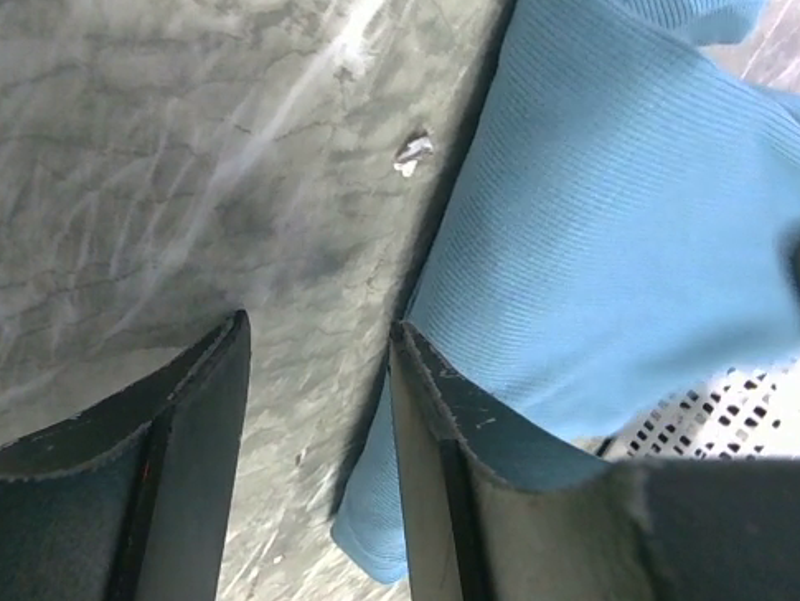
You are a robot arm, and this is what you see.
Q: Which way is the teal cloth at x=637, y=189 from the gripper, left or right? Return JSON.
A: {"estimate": "right"}
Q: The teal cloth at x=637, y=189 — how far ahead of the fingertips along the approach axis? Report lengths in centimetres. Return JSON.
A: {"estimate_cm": 3.0}
